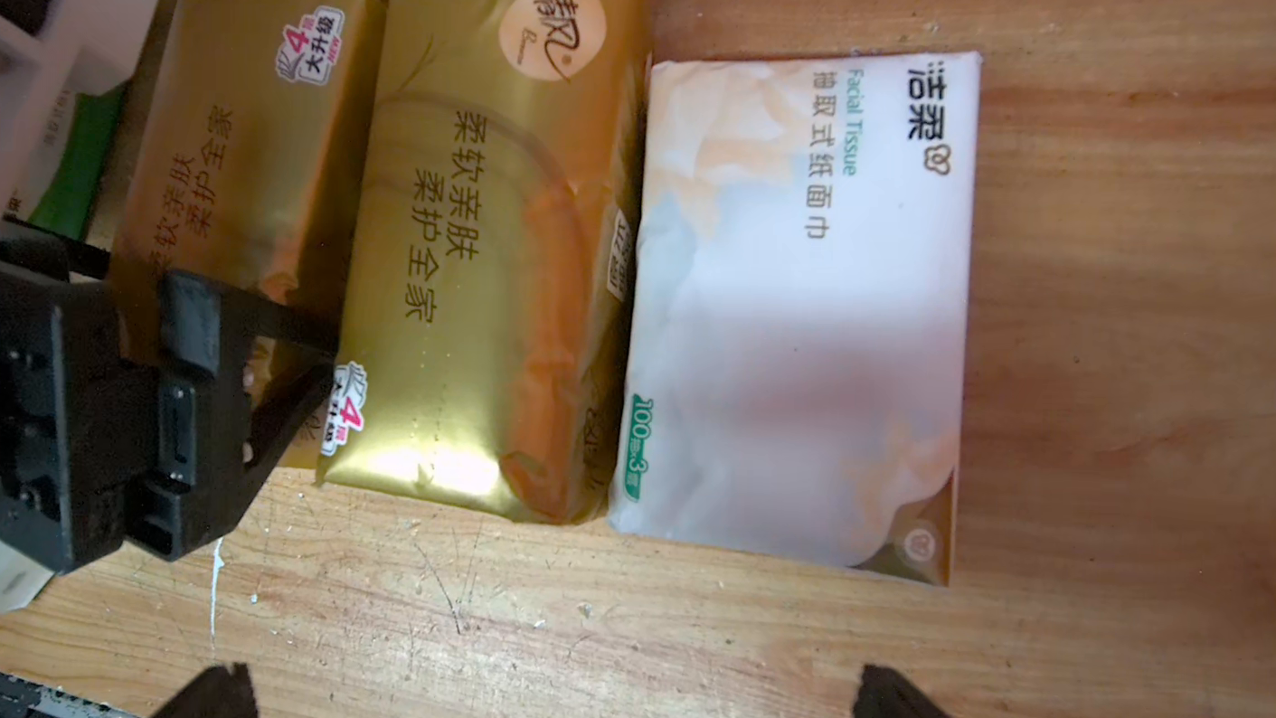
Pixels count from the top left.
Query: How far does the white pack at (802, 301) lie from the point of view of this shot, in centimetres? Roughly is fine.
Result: 16
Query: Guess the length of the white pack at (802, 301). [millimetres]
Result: 129
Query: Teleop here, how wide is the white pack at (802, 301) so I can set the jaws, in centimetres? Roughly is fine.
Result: 9
